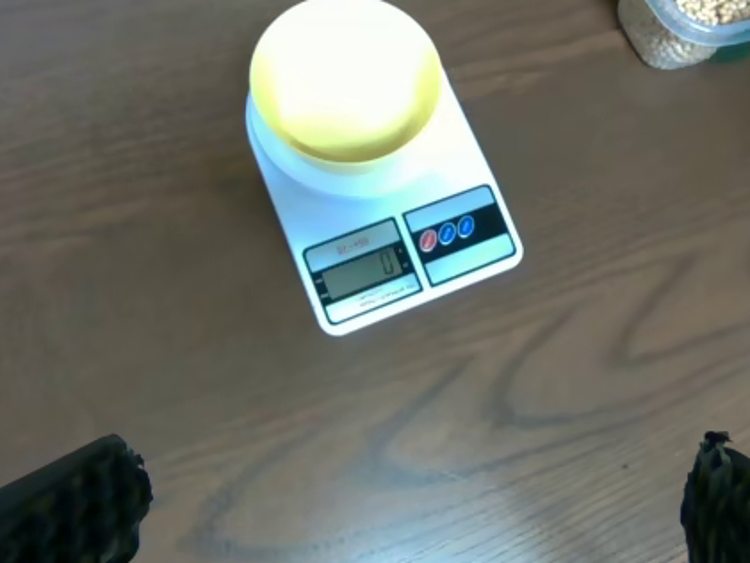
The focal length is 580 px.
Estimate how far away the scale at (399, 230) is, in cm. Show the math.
Real size ≈ 15.1 cm
Opposite edges: (280, 221), (478, 145)
Size in pixels = √((478 − 280)² + (221 − 145)²) = 212 px
Depth = focal length × real size ÷ size in pixels = 580 × 15.1 ÷ 212 = 41.3 cm
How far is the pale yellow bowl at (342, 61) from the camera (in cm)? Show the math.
Real size ≈ 11.1 cm
Opposite edges: (283, 15), (409, 141)
Size in pixels = √((409 − 283)² + (141 − 15)²) = 178 px
Depth = focal length × real size ÷ size in pixels = 580 × 11.1 ÷ 178 = 36.2 cm
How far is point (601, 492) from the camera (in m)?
0.388
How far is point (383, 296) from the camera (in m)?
0.392
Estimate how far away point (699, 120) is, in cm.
47.2
